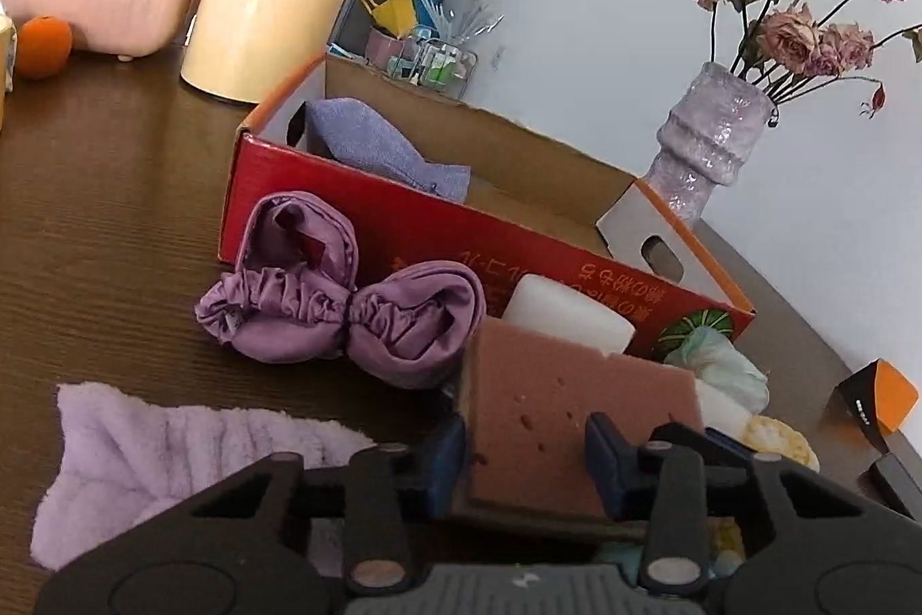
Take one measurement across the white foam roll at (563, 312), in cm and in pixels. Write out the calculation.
Physical size ≈ 6.1 cm
Edge pixels: (512, 295), (632, 335)
Apparent size = sqrt((632 - 512)^2 + (335 - 295)^2) = 126 px
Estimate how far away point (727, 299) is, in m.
0.344
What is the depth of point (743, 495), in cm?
8.7
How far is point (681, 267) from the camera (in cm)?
41.3
